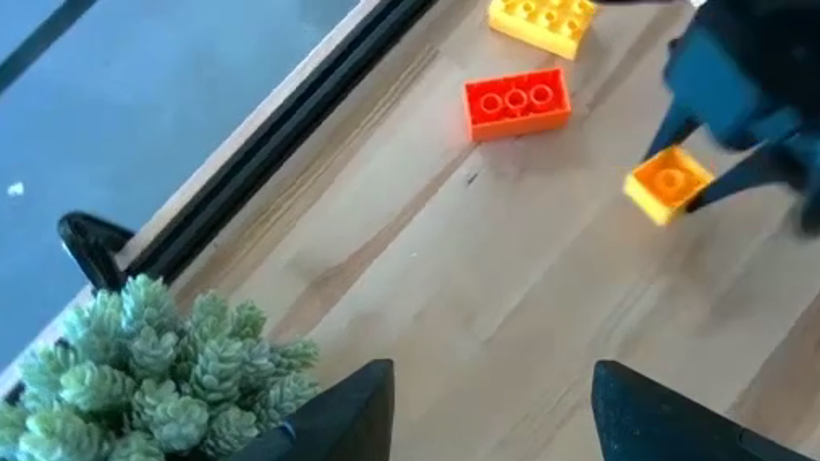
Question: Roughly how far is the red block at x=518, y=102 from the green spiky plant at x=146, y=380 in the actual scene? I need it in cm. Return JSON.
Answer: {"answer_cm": 26.4}

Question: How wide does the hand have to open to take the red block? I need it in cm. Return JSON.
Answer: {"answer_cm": 3.8}

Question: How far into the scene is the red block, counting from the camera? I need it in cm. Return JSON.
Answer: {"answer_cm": 34.0}

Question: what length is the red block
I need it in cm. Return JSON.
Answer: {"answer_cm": 6.6}

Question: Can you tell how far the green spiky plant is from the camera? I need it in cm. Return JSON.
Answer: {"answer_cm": 21.4}

